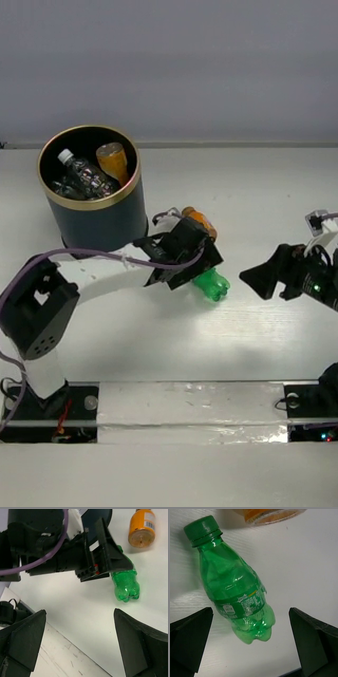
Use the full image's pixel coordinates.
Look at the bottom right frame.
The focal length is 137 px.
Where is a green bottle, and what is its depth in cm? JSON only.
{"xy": [233, 589], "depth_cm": 13.4}
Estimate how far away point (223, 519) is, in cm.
15.3
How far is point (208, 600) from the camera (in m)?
0.181
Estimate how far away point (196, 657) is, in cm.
11.1
